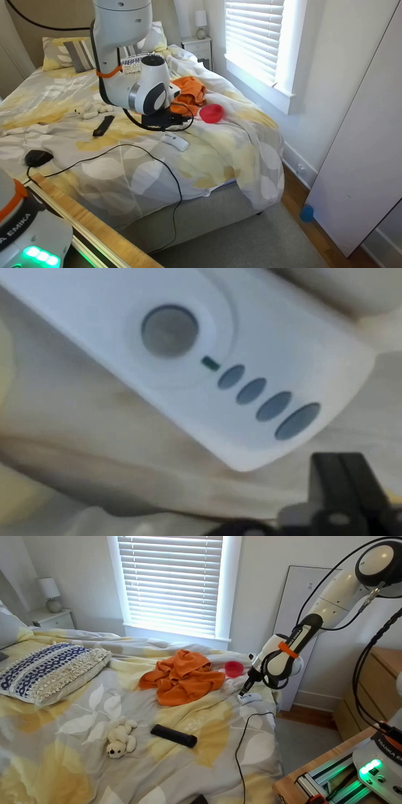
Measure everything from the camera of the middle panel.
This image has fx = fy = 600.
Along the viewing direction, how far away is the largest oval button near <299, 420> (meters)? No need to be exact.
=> The camera is separated from the largest oval button near <299, 420> by 0.19 meters.
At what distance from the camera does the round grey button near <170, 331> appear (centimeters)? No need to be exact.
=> From where the picture was taken, the round grey button near <170, 331> is about 16 centimeters away.
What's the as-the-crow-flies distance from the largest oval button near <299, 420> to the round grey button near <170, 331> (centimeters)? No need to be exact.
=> Going straight from the largest oval button near <299, 420> to the round grey button near <170, 331> covers 5 centimeters.
